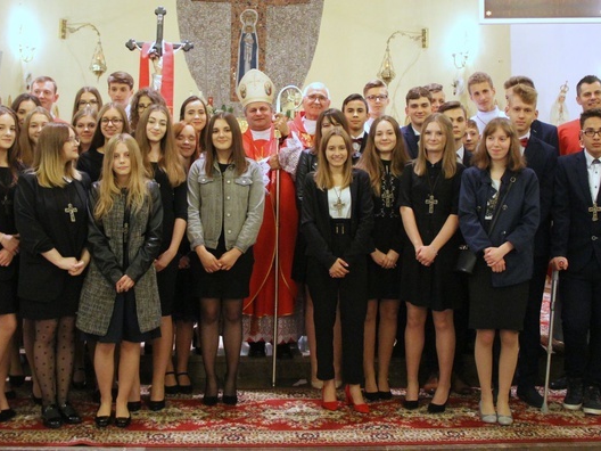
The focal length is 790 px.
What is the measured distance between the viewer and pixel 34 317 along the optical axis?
3.66 meters

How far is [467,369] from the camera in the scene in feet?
15.3

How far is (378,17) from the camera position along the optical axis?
36.8ft

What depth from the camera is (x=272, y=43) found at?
36.1 ft

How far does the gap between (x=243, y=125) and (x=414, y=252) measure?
3.41m

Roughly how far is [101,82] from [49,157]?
7.48 meters

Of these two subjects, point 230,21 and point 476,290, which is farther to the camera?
point 230,21

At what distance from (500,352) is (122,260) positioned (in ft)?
6.33

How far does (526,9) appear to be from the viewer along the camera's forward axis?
759 centimetres

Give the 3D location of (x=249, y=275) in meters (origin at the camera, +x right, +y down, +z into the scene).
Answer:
(-0.27, 0.26, 4.16)

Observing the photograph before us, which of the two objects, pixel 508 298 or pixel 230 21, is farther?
pixel 230 21

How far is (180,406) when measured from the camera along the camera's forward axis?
4.11m

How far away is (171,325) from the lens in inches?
159

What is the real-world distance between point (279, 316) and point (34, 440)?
1.59 m

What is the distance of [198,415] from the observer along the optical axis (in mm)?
3953

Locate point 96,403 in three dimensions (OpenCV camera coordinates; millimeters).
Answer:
(-1076, 938, 4133)

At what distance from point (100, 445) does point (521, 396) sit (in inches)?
87.8

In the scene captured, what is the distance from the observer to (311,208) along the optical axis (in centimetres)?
404

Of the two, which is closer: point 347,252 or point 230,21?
point 347,252

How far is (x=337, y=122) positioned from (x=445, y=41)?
7309mm

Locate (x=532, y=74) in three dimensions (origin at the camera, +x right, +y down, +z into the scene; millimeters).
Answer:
(3034, -1975, 10281)
